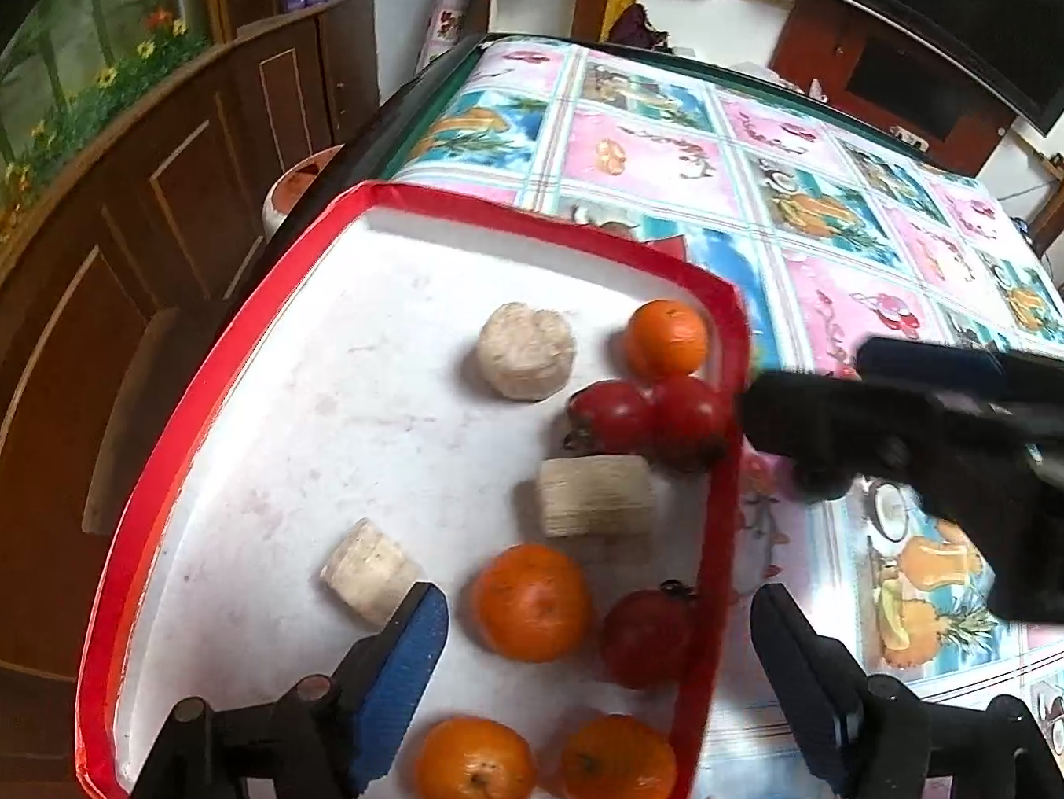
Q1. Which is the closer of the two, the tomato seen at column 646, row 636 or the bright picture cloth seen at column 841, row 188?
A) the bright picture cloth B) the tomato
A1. B

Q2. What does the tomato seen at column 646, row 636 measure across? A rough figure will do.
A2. 3 cm

